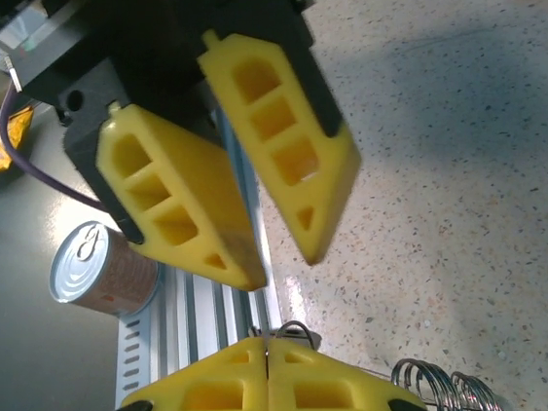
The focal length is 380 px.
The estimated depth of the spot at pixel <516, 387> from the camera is 20.1 centimeters.
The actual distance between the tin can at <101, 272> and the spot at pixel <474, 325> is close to 26.8 centimeters.
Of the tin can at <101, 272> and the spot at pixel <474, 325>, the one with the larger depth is the tin can at <101, 272>.
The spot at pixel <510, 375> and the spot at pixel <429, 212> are 10.8 centimeters apart.
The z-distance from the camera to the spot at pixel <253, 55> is 9.3 centimeters.
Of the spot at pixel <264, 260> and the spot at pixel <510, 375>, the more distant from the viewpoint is the spot at pixel <264, 260>.
